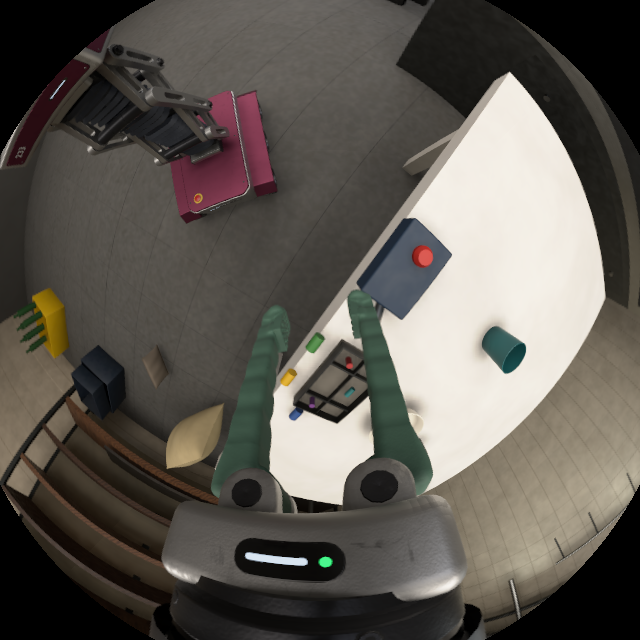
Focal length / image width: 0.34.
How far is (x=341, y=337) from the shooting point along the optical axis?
1.326 ft

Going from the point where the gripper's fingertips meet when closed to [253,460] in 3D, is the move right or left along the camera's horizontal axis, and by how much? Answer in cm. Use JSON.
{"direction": "left", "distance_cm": 1.9}

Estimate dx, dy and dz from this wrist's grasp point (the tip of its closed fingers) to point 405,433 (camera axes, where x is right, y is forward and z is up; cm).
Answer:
(2.7, -11.8, -3.9)

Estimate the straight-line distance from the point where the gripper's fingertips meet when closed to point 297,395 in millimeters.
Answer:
325

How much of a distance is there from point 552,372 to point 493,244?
709 millimetres

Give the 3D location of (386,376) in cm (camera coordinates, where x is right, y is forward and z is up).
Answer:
(2.6, 8.1, -2.2)

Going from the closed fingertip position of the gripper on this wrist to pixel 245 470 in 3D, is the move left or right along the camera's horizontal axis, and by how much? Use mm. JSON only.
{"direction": "left", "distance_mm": 20}

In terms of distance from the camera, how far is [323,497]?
75.9 centimetres

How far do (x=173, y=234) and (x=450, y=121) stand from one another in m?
1.90

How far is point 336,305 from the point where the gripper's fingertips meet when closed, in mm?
234

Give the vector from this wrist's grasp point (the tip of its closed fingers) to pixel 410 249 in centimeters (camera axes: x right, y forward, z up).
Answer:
(13.4, 11.4, 9.8)

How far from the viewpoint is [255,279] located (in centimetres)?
121.4

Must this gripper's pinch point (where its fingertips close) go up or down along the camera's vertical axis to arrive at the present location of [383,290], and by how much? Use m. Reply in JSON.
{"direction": "up", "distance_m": 0.039}

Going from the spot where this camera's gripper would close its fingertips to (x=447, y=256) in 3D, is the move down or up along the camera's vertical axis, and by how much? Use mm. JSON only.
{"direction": "up", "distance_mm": 94}

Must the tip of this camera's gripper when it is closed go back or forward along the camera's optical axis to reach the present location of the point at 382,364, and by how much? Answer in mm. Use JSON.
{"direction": "back", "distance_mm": 86}

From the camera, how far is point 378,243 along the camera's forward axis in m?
0.38

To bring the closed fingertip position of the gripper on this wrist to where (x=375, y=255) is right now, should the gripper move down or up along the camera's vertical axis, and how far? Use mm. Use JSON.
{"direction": "up", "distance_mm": 106}

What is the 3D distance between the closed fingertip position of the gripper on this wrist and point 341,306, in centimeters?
21.0

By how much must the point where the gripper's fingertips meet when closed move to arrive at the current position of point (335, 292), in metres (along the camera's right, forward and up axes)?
(0.092, 1.077, 0.154)

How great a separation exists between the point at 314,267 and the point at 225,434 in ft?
6.08
